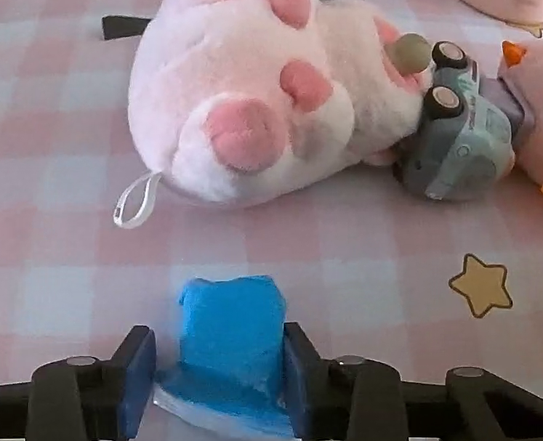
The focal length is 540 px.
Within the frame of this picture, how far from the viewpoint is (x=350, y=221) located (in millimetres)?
203

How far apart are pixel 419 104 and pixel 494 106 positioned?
38 millimetres

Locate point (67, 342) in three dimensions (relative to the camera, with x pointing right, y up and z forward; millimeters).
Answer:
(-66, -41, 167)

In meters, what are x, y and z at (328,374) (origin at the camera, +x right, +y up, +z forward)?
(0.012, -0.031, 0.107)

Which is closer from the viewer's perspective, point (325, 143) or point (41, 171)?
point (325, 143)

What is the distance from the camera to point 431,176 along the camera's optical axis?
19.2 centimetres

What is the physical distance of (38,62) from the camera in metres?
0.243

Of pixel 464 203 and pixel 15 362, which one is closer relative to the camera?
pixel 15 362

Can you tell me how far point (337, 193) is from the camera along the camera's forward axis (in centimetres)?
20.9

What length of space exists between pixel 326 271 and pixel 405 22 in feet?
0.547

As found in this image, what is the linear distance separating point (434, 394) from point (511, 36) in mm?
261

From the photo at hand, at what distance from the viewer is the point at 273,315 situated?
0.143m

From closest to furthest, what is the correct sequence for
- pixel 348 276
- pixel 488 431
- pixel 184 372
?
pixel 488 431, pixel 184 372, pixel 348 276

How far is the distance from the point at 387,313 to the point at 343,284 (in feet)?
0.061

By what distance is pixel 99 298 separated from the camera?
17.7 cm

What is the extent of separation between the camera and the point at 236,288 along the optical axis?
14.8 cm

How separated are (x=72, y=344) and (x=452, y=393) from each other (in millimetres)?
124

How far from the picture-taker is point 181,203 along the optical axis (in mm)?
202

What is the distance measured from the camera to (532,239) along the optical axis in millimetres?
205

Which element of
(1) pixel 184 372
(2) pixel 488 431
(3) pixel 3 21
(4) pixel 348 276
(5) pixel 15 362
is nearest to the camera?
(2) pixel 488 431

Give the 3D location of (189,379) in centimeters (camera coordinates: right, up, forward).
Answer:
(-2.0, -4.0, 13.3)

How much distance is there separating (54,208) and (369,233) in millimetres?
120

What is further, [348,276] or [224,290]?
[348,276]
